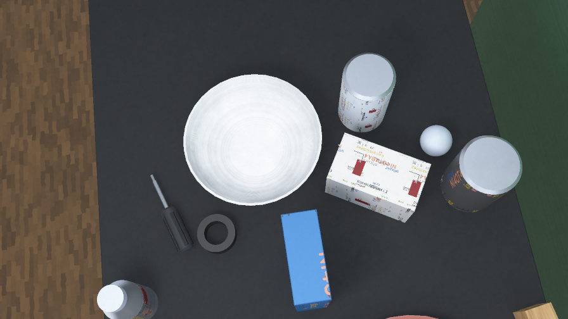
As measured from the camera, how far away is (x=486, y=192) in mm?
672

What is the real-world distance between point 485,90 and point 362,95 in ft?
0.763

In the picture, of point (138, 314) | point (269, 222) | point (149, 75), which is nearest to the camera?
point (138, 314)

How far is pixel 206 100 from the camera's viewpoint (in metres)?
0.785

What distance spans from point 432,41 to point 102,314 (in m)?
1.282

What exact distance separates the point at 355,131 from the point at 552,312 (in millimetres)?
337

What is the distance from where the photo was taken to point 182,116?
0.833 meters

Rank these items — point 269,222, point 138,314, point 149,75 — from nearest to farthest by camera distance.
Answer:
point 138,314
point 269,222
point 149,75

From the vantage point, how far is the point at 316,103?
2.722 feet

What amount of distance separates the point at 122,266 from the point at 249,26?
0.397 meters

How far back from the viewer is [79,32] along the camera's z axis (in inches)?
77.04

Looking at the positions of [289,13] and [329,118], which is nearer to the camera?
[329,118]

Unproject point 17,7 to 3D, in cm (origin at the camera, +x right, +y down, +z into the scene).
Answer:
(-92.9, -53.2, 199.7)

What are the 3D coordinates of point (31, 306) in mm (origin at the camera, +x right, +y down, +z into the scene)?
(-746, 435, 1692)

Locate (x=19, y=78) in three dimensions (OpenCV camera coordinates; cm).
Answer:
(-88.5, -27.0, 191.4)

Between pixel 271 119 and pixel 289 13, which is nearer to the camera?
pixel 271 119

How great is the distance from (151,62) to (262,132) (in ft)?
0.672

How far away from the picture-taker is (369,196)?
72.0cm

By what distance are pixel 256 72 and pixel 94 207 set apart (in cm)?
110.9

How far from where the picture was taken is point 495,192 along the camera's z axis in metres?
0.671

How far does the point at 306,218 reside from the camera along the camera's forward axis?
0.612 meters

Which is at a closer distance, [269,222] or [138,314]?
[138,314]

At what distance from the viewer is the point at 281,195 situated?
747mm
